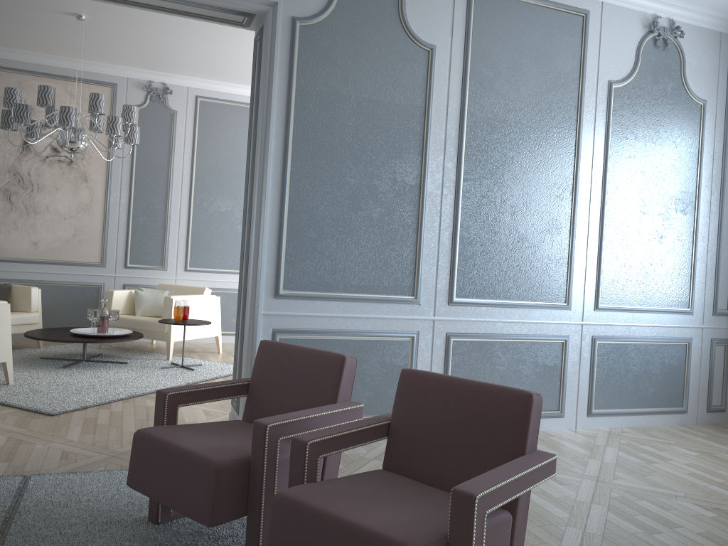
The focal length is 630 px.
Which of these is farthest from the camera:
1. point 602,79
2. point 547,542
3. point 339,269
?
point 602,79

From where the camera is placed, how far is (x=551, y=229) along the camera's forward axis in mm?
3812

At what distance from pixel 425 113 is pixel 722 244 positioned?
237 centimetres

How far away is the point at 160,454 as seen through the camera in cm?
195

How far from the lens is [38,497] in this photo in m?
2.32

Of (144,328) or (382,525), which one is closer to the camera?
(382,525)

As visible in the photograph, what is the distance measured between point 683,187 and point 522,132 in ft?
4.24

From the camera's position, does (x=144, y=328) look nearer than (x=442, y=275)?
No

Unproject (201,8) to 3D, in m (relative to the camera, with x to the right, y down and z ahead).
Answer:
(-0.81, -1.27, 3.16)

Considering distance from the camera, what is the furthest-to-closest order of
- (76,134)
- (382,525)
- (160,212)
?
(160,212) → (76,134) → (382,525)

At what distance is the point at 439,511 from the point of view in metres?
1.55

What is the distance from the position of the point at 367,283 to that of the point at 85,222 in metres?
4.00

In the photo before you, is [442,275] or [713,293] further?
[713,293]

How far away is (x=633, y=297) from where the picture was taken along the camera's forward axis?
4.04 meters

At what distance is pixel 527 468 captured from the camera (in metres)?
1.57

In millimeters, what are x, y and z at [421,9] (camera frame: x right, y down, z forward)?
(316, -1393, 3478)

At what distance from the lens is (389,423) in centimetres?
197

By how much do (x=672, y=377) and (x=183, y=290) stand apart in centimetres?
426

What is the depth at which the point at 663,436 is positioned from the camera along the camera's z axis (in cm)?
388

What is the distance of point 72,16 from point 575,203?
409cm

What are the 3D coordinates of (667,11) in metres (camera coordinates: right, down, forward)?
(1.96, -1.62, 4.08)

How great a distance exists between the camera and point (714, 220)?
4.28m

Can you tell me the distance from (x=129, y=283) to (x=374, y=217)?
388 centimetres
